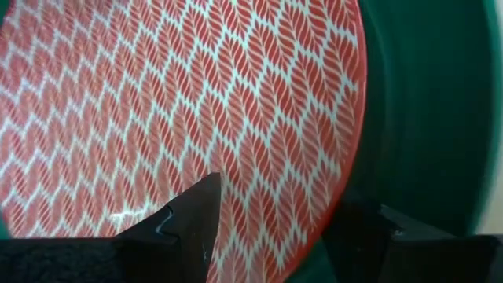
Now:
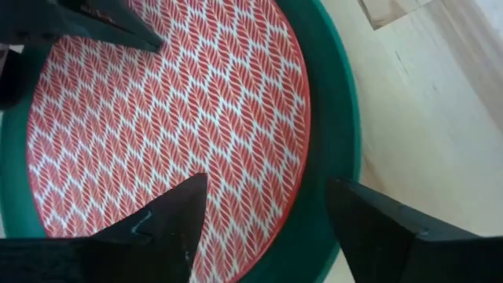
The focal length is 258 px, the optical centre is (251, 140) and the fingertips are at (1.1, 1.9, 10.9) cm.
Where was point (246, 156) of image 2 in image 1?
[261, 151]
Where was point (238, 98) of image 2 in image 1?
[258, 73]
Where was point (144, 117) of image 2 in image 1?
[132, 86]
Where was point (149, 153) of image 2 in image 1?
[135, 133]
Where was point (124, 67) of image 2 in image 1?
[113, 19]
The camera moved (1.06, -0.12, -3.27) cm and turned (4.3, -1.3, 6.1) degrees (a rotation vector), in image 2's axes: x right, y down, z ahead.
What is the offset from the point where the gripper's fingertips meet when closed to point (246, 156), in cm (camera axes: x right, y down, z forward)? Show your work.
Match in image 1: (261, 151)
Lens distortion: small
Without the rotation = (261, 151) rotated by (-4.3, 1.3, -6.1) degrees = (269, 169)
Disparity in x = 269 − 246 = 23 px
Pixels from centre = 269 − 251 = 18 px
Depth = (focal length × move right − pixels from centre × move ahead) ÷ disparity = (258 × 1.06 − 18 × (-3.27)) ÷ 23 = (273.48 − (-58.86)) ÷ 23 = 332.34 ÷ 23 = 14.4 cm
Right of the camera = (x − centre x) × depth ÷ focal length = (246 − 251) × 14.4 ÷ 258 = -0.3 cm
Down from the camera = (y − centre y) × depth ÷ focal length = (156 − 140) × 14.4 ÷ 258 = 0.9 cm
Offset = (right, down, depth) − fingertips = (-0.3, 0.9, 14.4) − (1.1, 1.9, 10.9) = (-1.4, -1.0, 3.5) cm
Would closing now pinch that exact spot? no
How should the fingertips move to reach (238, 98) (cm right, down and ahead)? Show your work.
Match in image 1: (258, 73)
Lens distortion: small
Without the rotation = (258, 73) rotated by (-4.3, 1.3, -6.1) degrees = (258, 93)
Disparity in x = 258 − 238 = 20 px
Pixels from centre = 258 − 251 = 7 px
Depth = (focal length × move right − pixels from centre × move ahead) ÷ disparity = (258 × 1.06 − 7 × (-3.27)) ÷ 20 = (273.48 − (-22.89)) ÷ 20 = 296.37 ÷ 20 = 14.8 cm
Right of the camera = (x − centre x) × depth ÷ focal length = (238 − 251) × 14.8 ÷ 258 = -0.7 cm
Down from the camera = (y − centre y) × depth ÷ focal length = (98 − 140) × 14.8 ÷ 258 = -2.4 cm
Offset = (right, down, depth) − fingertips = (-0.7, -2.4, 14.8) − (1.1, 1.9, 10.9) = (-1.8, -4.3, 3.9) cm
Would closing now pinch that exact spot? no
